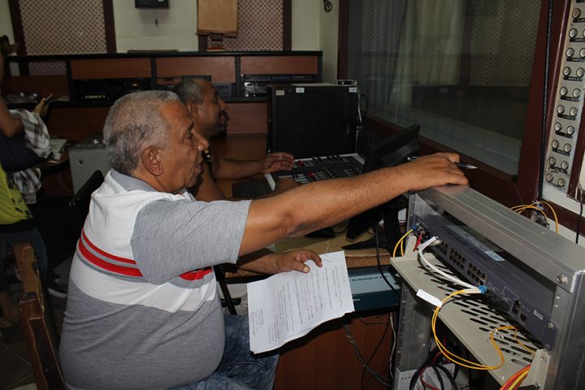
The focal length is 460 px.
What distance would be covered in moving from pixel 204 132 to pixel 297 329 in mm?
1304

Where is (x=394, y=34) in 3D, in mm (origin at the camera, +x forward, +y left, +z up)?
(2398, -537, 845)

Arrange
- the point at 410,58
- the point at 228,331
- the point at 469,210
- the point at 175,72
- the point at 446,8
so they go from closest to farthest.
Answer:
the point at 469,210 < the point at 228,331 < the point at 446,8 < the point at 410,58 < the point at 175,72

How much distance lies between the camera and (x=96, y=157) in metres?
3.02

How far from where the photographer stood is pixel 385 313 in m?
1.66

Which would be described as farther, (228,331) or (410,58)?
(410,58)

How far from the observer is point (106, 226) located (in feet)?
3.16

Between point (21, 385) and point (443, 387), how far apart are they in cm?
179

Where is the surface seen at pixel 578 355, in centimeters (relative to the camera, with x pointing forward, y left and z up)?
(66, -41, -23)

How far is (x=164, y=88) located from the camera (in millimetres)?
3350

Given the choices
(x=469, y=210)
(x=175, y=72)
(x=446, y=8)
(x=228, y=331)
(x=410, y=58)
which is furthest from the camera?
(x=175, y=72)

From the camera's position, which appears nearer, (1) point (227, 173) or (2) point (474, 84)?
(2) point (474, 84)

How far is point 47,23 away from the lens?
3.86m

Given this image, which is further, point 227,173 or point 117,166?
point 227,173

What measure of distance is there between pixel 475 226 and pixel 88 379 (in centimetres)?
92

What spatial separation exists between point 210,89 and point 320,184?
1390mm

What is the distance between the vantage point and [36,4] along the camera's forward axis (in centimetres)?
382

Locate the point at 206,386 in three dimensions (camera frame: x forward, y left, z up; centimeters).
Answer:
(111, 21, -46)

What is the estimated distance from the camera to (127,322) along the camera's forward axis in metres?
1.00

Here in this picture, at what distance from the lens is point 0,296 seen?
7.68ft

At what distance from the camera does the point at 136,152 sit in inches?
40.8

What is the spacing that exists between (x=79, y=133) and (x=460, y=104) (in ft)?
9.49

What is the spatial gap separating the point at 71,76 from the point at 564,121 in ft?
10.9
